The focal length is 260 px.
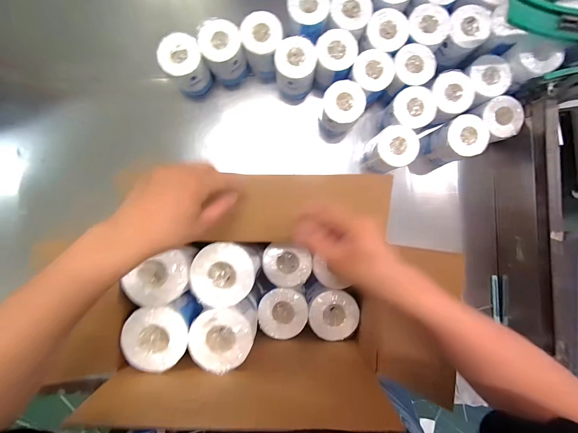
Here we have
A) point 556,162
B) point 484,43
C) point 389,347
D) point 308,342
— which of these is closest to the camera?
point 389,347

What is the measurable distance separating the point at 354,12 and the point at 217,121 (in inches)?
17.72

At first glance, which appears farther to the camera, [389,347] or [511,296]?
[511,296]

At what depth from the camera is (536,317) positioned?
2.063 feet

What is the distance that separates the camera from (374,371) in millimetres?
402

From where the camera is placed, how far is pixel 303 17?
610 mm

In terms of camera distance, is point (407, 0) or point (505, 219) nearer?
point (407, 0)

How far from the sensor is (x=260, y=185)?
35.8cm

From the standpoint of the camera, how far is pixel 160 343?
0.392 meters

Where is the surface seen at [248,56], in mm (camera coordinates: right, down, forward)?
(-105, -418, 678)

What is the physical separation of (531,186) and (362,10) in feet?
1.893

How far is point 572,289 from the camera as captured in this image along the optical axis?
864 mm

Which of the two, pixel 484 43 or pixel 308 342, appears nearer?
pixel 308 342

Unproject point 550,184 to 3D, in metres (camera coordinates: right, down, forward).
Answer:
(0.582, -0.071, 0.580)

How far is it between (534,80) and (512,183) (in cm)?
24.3

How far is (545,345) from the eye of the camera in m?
0.603

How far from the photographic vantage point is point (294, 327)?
50.5 cm

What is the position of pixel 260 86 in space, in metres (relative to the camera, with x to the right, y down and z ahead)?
(-0.082, -0.375, 0.751)

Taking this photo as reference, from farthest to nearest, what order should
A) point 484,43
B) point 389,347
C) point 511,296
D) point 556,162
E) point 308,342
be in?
1. point 511,296
2. point 484,43
3. point 556,162
4. point 308,342
5. point 389,347

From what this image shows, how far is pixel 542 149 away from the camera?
591 mm

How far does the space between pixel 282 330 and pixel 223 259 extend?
0.206 metres

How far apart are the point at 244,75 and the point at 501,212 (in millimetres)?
793

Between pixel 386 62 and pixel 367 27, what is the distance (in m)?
0.093
